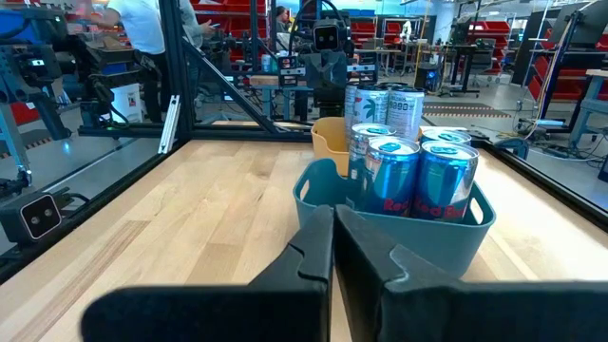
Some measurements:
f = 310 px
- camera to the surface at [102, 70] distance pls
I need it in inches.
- approximately 30.2 inches
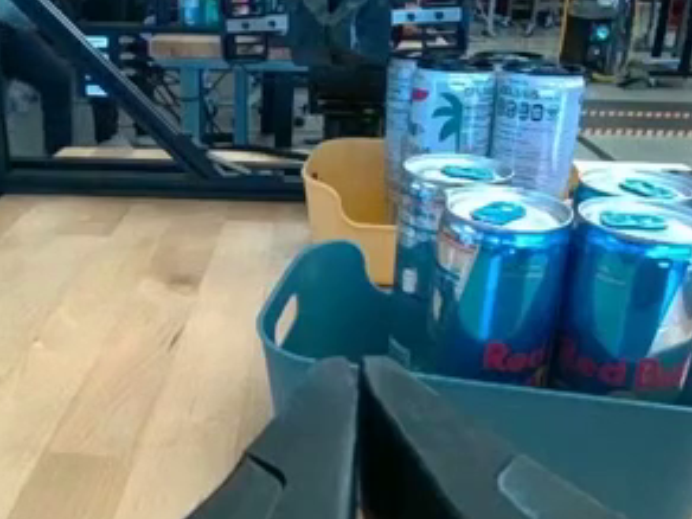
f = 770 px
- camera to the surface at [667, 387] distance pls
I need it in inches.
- approximately 11.9 inches
